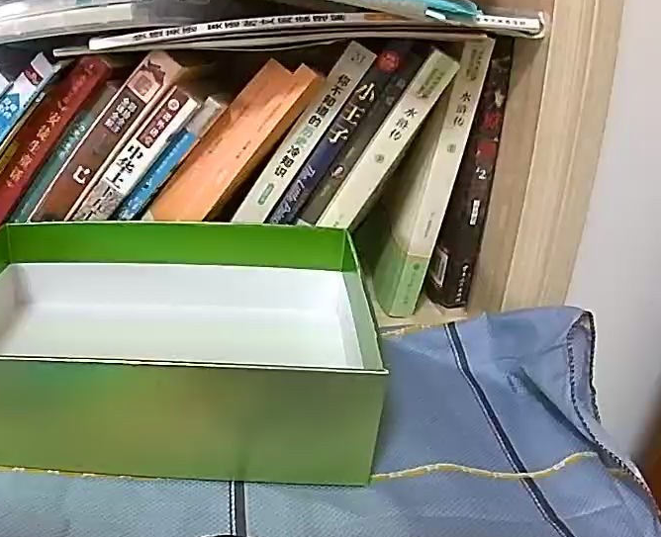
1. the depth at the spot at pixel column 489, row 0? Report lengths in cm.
The camera is 48.4cm from the spot at pixel column 489, row 0.
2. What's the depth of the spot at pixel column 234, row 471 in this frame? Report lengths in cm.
The depth is 29.9cm.
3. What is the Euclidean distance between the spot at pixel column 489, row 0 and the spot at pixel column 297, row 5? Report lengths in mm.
Approximately 197mm.
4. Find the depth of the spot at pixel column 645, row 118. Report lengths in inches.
Around 17.2in.
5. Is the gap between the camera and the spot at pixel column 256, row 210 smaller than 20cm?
No
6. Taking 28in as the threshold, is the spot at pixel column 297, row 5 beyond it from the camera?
No
